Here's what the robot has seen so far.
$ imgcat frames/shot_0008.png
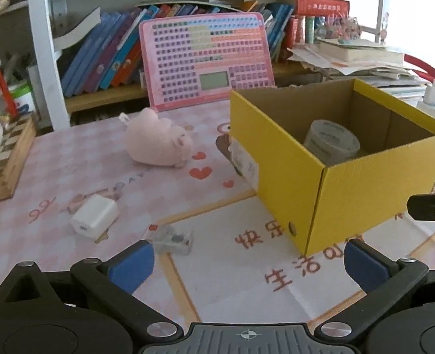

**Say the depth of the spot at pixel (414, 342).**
4.6 cm

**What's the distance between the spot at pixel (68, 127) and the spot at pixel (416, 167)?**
68.2 cm

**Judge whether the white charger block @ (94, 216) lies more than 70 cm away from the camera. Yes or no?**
no

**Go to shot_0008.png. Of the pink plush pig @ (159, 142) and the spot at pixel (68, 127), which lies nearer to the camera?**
the pink plush pig @ (159, 142)

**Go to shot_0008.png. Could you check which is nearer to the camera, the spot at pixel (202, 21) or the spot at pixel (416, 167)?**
the spot at pixel (416, 167)

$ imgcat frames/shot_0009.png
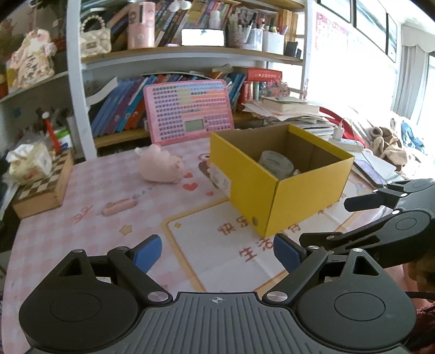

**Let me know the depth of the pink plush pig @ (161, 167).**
44.4 cm

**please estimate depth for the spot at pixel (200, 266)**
29.2 cm

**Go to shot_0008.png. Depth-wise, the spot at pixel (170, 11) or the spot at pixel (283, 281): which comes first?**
the spot at pixel (283, 281)

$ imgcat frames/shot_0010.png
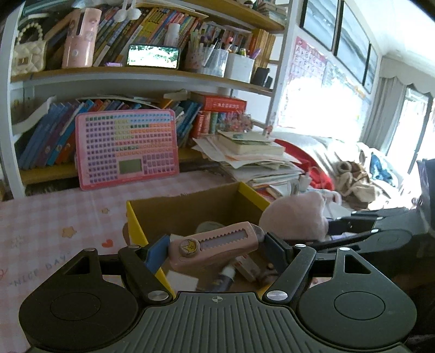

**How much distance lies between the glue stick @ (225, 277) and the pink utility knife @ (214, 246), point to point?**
20.4 cm

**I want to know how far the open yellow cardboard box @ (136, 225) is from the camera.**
25.9 cm

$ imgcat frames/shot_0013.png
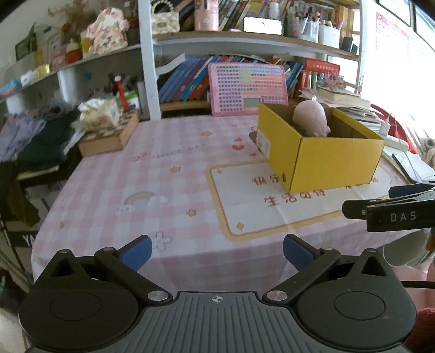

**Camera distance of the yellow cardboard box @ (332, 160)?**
33.9 cm

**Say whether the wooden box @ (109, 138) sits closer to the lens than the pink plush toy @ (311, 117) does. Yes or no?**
no

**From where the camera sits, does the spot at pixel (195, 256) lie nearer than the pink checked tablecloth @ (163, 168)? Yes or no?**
yes

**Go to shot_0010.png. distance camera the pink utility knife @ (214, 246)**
13.2 cm

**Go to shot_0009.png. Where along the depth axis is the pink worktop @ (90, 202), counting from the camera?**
40.4 cm

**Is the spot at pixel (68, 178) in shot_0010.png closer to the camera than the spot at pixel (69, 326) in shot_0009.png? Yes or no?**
no

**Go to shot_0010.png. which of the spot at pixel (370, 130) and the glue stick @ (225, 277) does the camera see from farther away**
the spot at pixel (370, 130)

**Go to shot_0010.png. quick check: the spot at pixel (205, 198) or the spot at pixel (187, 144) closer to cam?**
the spot at pixel (205, 198)

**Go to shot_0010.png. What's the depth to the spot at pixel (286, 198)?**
21.7 cm

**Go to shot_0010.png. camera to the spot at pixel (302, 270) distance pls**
7.4 cm

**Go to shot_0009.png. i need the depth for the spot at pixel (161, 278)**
26.9 cm

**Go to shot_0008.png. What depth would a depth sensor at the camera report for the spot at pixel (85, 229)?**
34.2 cm

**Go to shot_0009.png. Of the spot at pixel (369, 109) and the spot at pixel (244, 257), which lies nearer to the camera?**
the spot at pixel (244, 257)

